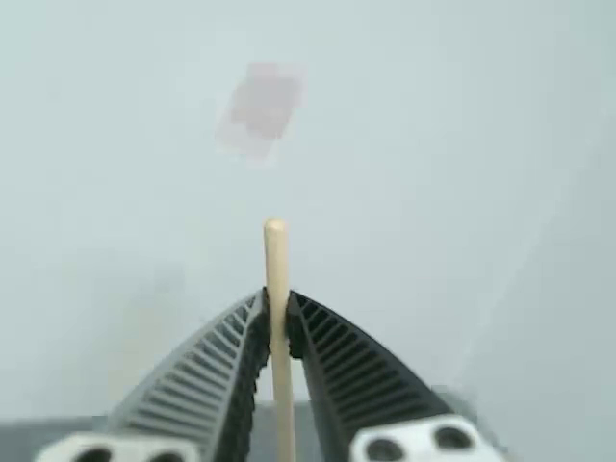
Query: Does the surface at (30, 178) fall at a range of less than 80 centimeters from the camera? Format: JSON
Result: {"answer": true}
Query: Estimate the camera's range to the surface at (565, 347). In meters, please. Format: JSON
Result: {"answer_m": 0.570}
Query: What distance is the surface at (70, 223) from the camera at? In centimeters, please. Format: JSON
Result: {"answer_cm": 37.6}
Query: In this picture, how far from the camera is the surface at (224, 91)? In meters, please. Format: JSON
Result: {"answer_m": 0.335}
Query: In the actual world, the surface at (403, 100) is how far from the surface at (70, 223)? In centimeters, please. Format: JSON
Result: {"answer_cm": 31.3}
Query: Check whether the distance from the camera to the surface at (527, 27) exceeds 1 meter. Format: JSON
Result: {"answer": false}
